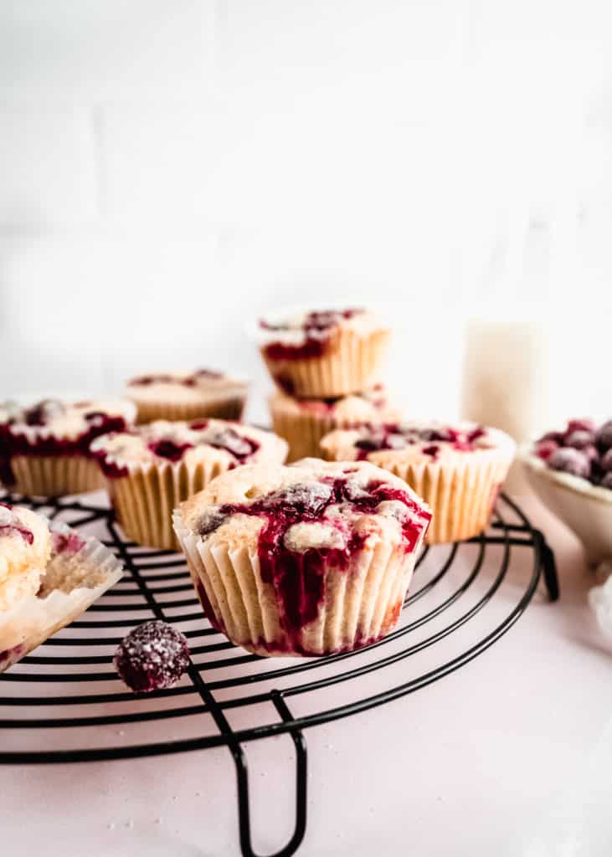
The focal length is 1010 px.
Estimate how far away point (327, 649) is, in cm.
28.9
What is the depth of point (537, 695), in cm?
30.5
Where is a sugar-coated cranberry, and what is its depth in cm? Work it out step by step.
Position in the image: (151, 656)
Edge pixels: (120, 677), (183, 636)
Apparent span = sqrt((183 - 120)^2 + (677 - 636)^2) = 75 px
Physical span ≈ 1.9 cm
Distance = focal length * physical span / apparent span = 1010 * 1.9 / 75 = 25.6 cm
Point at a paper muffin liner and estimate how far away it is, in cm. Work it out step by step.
Position in the image: (261, 608)
Edge pixels: (196, 591), (400, 606)
Apparent span = sqrt((400 - 196)^2 + (606 - 591)^2) = 205 px
Physical span ≈ 5.8 cm
Distance = focal length * physical span / apparent span = 1010 * 5.8 / 205 = 28.6 cm
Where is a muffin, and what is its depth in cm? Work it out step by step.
Position in the image: (302, 554)
Edge pixels: (187, 559), (421, 543)
Apparent span = sqrt((421 - 187)^2 + (559 - 543)^2) = 235 px
Physical span ≈ 6.6 cm
Distance = focal length * physical span / apparent span = 1010 * 6.6 / 235 = 28.4 cm
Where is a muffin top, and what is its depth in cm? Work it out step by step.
Position in the image: (305, 511)
Edge pixels: (177, 513), (429, 510)
Apparent span = sqrt((429 - 177)^2 + (513 - 510)^2) = 252 px
Physical span ≈ 7.2 cm
Distance = focal length * physical span / apparent span = 1010 * 7.2 / 252 = 28.9 cm
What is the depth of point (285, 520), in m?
0.282
